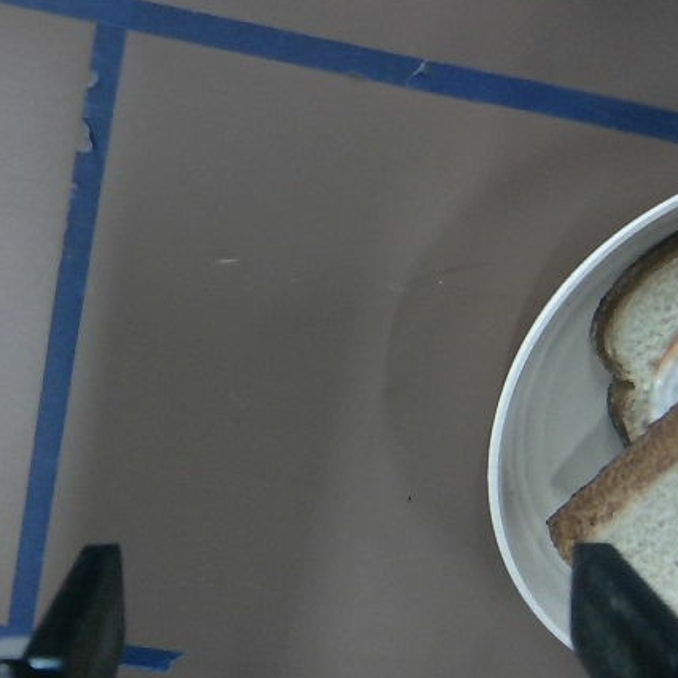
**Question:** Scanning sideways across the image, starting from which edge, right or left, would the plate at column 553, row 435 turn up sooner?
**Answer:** right

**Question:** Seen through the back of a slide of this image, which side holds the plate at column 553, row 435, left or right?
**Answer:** left

